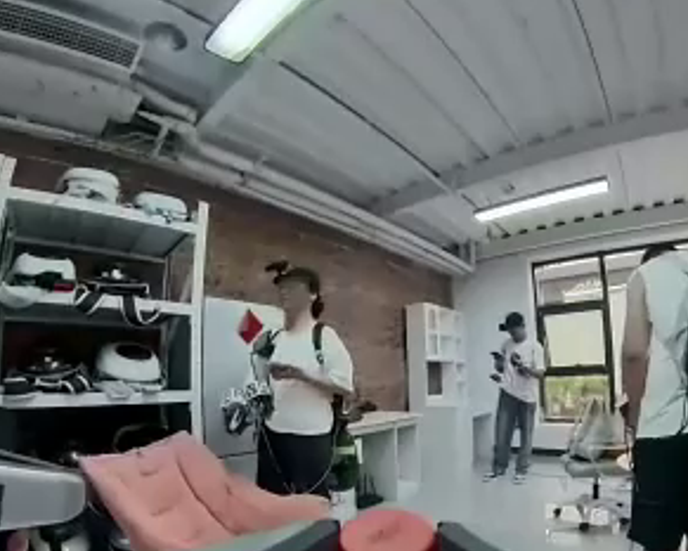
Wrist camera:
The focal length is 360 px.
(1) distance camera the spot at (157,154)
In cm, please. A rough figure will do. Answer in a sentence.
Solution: Looking through the camera, the spot at (157,154) is about 241 cm away.
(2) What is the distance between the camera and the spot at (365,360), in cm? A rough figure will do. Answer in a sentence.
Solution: The camera is separated from the spot at (365,360) by 360 cm.
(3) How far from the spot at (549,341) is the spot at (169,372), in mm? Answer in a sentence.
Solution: The spot at (549,341) lies at a distance from the spot at (169,372) of about 4402 mm.
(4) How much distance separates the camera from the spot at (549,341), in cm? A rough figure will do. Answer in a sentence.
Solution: The distance from the camera to the spot at (549,341) is 424 cm.
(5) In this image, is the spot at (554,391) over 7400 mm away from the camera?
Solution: No.
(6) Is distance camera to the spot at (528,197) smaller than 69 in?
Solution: No.
